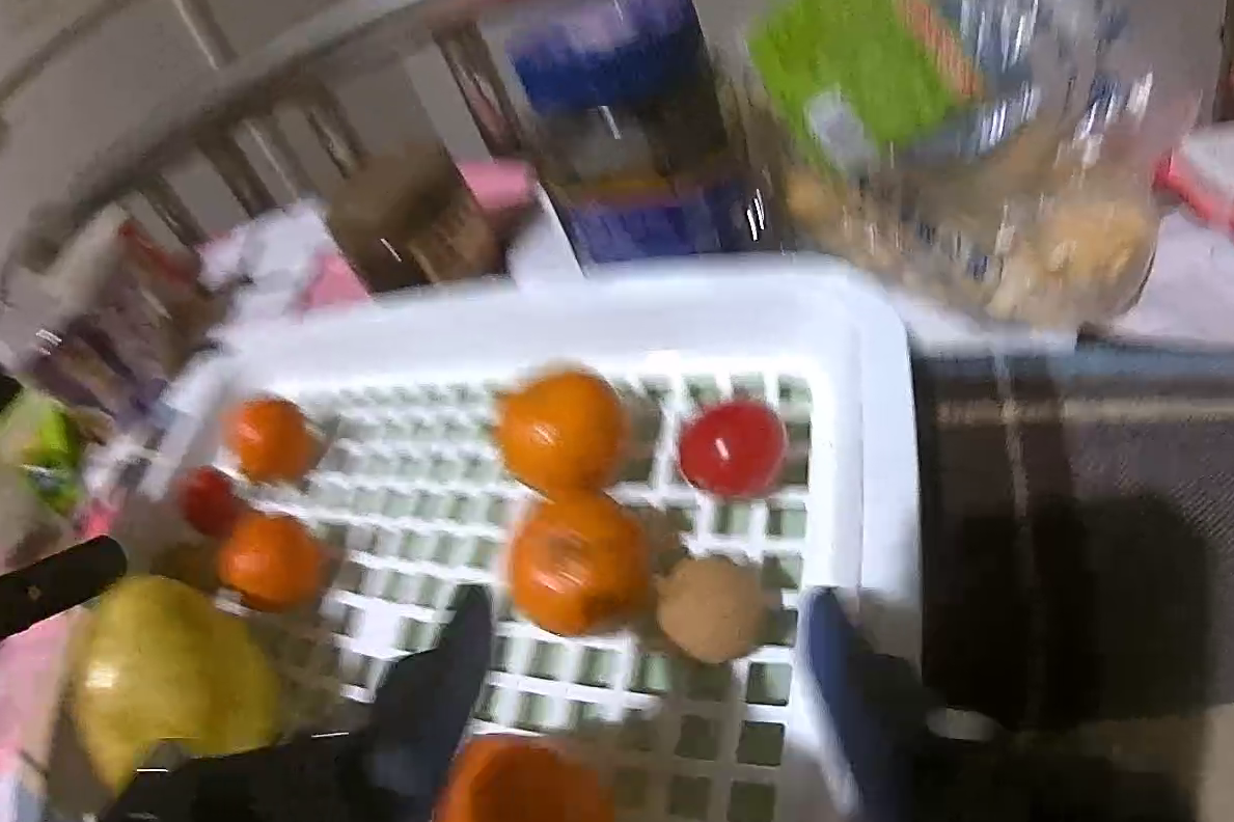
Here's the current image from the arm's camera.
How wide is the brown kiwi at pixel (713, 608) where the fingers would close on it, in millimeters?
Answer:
28 millimeters
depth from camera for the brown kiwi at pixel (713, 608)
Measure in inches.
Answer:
5.8 inches
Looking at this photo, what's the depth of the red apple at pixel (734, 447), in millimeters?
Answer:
166 millimeters
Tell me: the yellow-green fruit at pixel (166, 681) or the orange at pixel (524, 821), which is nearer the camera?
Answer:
the orange
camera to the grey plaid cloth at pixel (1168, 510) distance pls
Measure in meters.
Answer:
0.147 meters
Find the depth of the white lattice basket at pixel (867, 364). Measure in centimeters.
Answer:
17.0 centimeters
